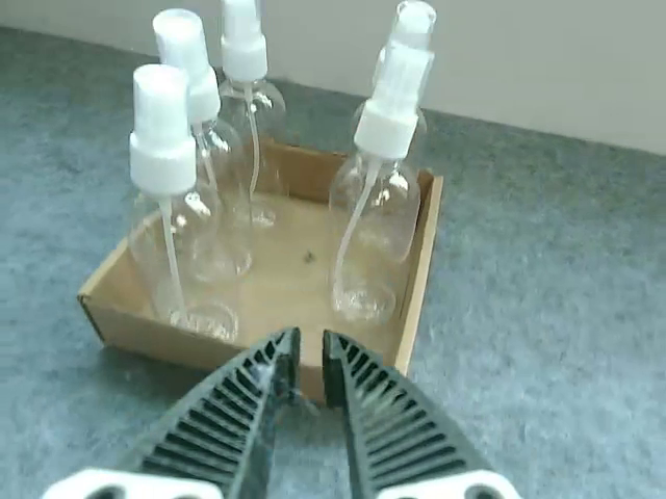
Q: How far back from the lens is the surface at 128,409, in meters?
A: 0.219 m.
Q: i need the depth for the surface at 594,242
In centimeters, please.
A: 32.1 cm.
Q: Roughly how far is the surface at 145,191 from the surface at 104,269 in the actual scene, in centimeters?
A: 7.3 cm.
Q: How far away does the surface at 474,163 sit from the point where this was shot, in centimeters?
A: 37.9 cm.
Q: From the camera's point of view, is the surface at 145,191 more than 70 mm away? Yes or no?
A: Yes.
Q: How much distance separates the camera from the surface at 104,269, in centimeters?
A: 22.3 cm.
